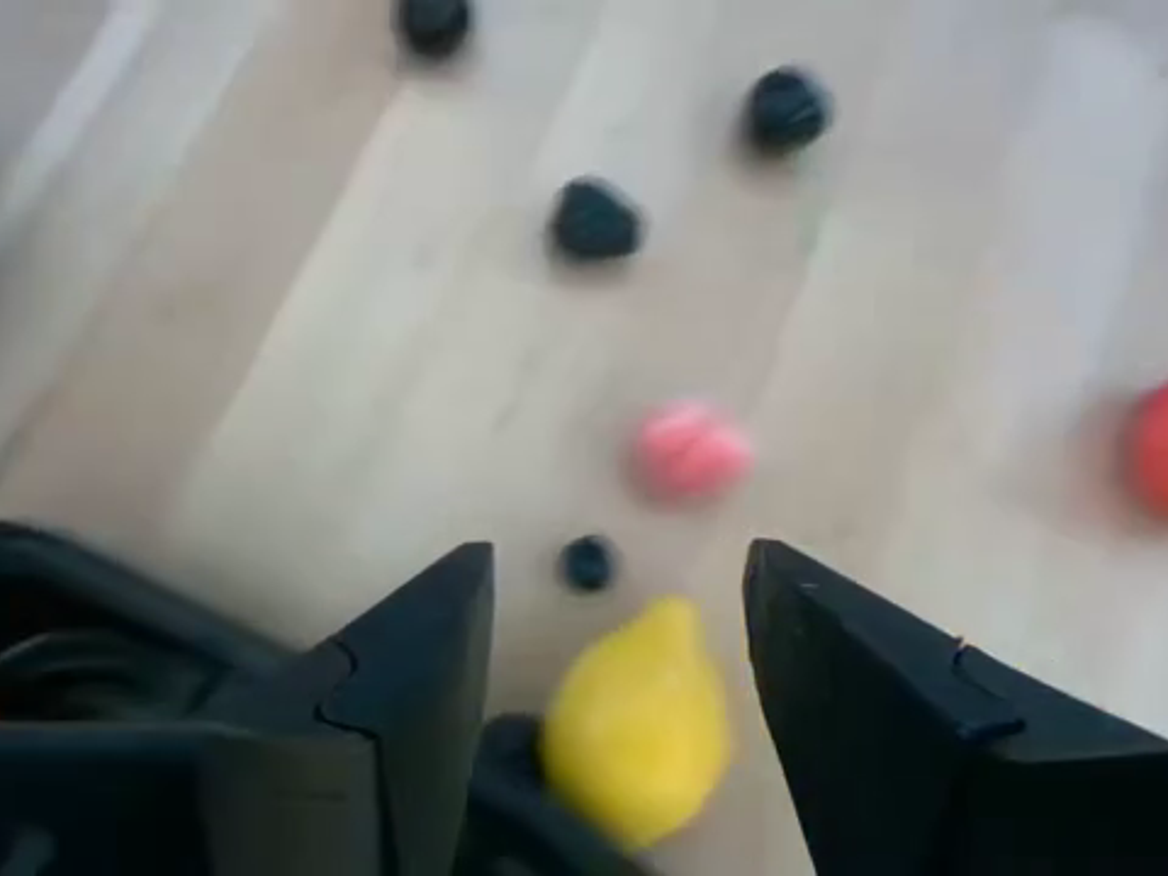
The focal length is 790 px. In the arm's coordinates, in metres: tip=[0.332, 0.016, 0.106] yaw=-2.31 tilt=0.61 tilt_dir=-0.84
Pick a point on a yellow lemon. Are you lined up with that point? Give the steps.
Yellow lemon: at (636, 716)
Going straight down, the gripper lands at: (561, 619)
Offset right in the image ≈ 0.015 m
Offset up in the image ≈ -0.024 m
Image right, in the arm's axes = (cos(yaw), sin(yaw)) = (cos(-2.31), sin(-2.31)) = (-0.674, -0.739)
Image up, in the arm's axes = (-sin(yaw), cos(yaw)) = (0.739, -0.674)
Move = offset right · image right + offset up · image up = 0.015 · (-0.674, -0.739) + (-0.024) · (0.739, -0.674) = (-0.028, 0.005) m
New position = tip + move = (0.332, 0.016) + (-0.028, 0.005) = (0.304, 0.021) m
Distance to move = √((-0.028)² + 0.005²) = 0.028 m
Lined up (within 0.02 m)? 0.028 ≥ 0.02, so no
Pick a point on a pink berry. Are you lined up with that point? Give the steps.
Pink berry: at (692, 451)
Going straight down, the gripper lands at: (561, 619)
Offset right in the image ≈ 0.035 m
Offset up in the image ≈ 0.044 m
Image right, in the arm's axes = (cos(yaw), sin(yaw)) = (cos(-2.31), sin(-2.31)) = (-0.674, -0.739)
Image up, in the arm's axes = (-sin(yaw), cos(yaw)) = (0.739, -0.674)
Move = offset right · image right + offset up · image up = 0.035 · (-0.674, -0.739) + 0.044 · (0.739, -0.674) = (0.009, -0.056) m
New position = tip + move = (0.332, 0.016) + (0.009, -0.056) = (0.341, -0.040) m
Distance to move = √(0.009² + (-0.056)²) = 0.057 m
Lined up (within 0.02 m)? 0.057 ≥ 0.02, so no
